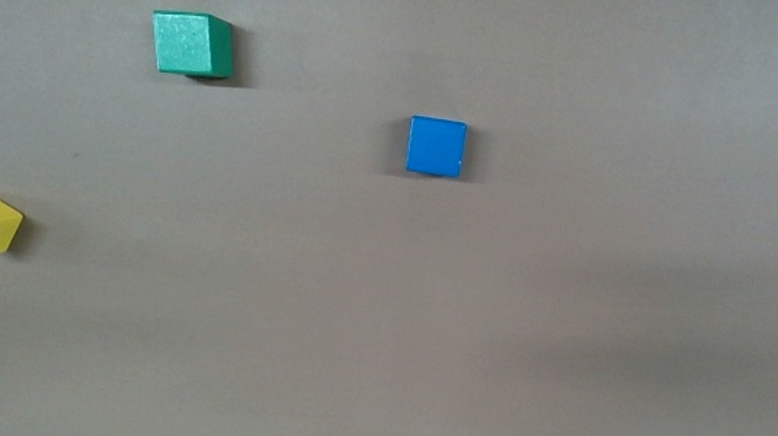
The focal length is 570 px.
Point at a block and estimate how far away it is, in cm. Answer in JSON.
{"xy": [192, 39], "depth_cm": 48.1}
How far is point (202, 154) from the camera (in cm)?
55.8
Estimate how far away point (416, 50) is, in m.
0.530
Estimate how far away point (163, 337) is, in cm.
61.9
